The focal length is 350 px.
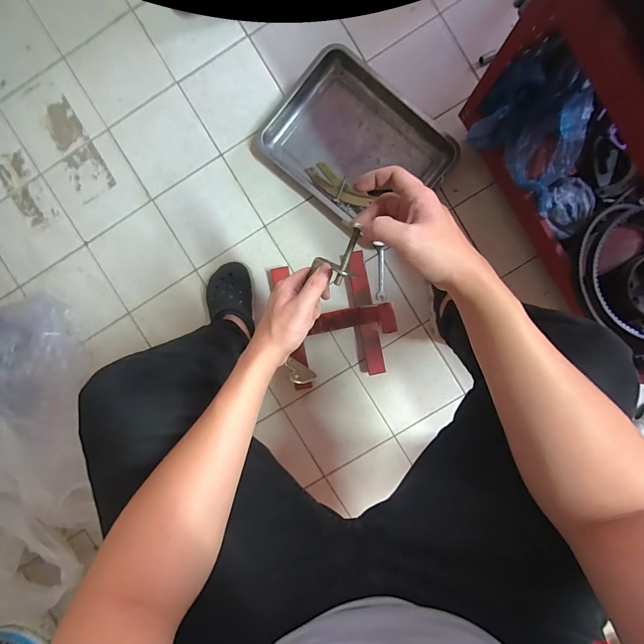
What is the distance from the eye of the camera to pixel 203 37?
783mm

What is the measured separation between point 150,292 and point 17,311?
11.51 inches

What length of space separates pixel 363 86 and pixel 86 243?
29.03 inches

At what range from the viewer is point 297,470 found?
2.829 feet

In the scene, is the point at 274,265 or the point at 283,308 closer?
the point at 283,308

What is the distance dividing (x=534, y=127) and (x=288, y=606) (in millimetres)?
810

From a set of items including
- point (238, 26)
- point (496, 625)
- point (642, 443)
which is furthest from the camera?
point (238, 26)

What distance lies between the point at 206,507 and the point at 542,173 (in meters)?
0.769

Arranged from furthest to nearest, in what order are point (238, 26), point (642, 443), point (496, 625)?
point (238, 26)
point (496, 625)
point (642, 443)

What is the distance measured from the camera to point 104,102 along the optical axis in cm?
79.5

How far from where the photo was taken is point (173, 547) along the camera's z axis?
0.877ft

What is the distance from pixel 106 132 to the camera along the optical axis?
2.651ft

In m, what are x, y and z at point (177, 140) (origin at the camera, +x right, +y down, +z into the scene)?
(-0.335, -0.422, 0.806)

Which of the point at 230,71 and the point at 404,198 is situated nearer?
the point at 404,198

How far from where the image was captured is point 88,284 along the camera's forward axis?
0.843 m

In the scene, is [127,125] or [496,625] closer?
[496,625]

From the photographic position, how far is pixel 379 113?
78.3cm

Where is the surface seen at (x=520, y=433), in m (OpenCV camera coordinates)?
(0.167, 0.094, 0.293)

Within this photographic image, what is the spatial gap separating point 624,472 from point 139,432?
40.8 cm

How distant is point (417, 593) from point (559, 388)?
0.235 m

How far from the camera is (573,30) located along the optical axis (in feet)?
1.396

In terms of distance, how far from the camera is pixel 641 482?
0.823ft

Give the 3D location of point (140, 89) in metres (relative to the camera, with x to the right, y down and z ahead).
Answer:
(-0.411, -0.527, 0.787)
